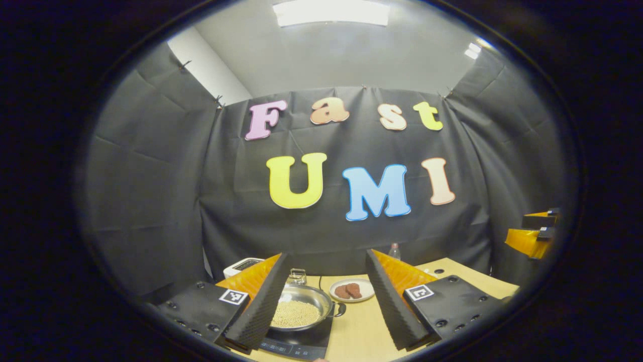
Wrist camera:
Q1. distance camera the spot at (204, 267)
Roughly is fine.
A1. 70 centimeters

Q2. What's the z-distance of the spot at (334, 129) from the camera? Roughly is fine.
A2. 96 centimeters

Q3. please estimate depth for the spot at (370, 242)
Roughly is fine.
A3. 78 centimeters

